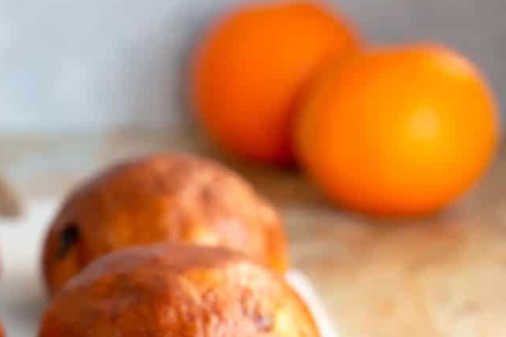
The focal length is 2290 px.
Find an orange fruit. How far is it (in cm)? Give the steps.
Location: (396, 129)
Edges: (295, 142), (498, 117)
Size in the image = √((498 - 295)² + (142 - 117)²) = 205 px
True size ≈ 7.5 cm
Depth = focal length × true size / size in the image = 2290 × 7.5 / 205 = 83.8 cm
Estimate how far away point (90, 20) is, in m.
0.954
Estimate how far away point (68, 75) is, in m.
0.966
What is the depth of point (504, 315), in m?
0.767
